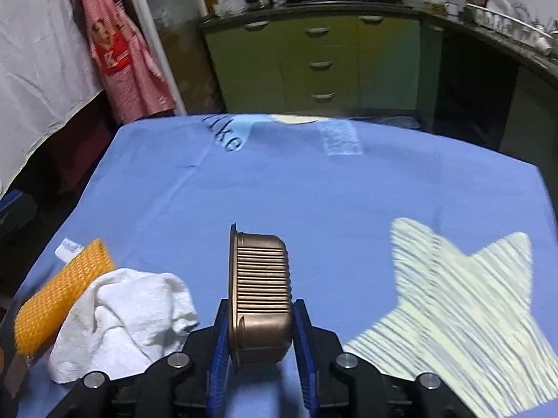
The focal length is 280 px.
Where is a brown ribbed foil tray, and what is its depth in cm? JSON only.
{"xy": [260, 287], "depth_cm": 11.9}
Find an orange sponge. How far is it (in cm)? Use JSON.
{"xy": [42, 314], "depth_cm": 19.5}
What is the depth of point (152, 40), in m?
0.834
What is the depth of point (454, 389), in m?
0.126
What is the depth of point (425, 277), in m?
0.179
